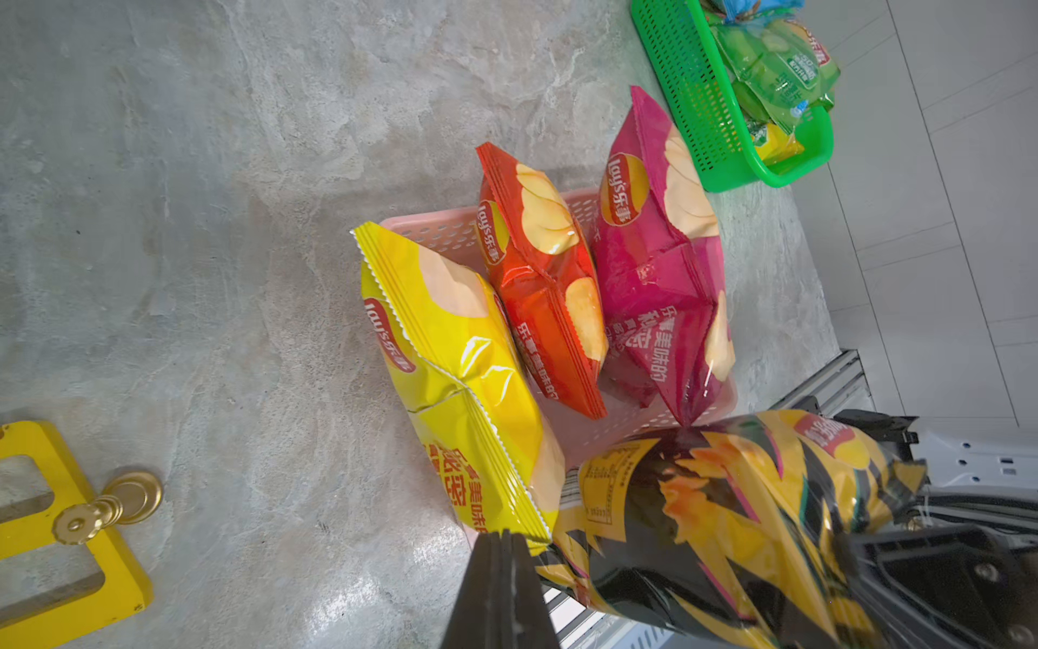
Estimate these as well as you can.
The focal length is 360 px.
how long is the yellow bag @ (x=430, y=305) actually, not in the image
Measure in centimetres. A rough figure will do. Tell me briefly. Roughly 15 cm.
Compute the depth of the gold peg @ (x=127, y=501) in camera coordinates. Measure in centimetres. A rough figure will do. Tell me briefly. Maybe 23 cm.
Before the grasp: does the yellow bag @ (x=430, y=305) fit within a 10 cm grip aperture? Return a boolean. True
